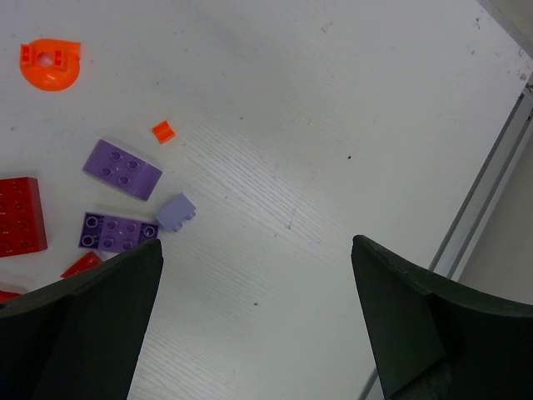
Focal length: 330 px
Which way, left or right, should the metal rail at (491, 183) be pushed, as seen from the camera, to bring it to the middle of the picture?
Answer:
left
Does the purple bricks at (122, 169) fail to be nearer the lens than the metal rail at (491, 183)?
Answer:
no
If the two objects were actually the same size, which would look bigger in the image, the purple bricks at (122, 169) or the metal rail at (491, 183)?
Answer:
the purple bricks
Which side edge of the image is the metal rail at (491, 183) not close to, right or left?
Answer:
left
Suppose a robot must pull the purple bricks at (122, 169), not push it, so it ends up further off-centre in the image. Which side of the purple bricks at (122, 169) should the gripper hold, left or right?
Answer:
left
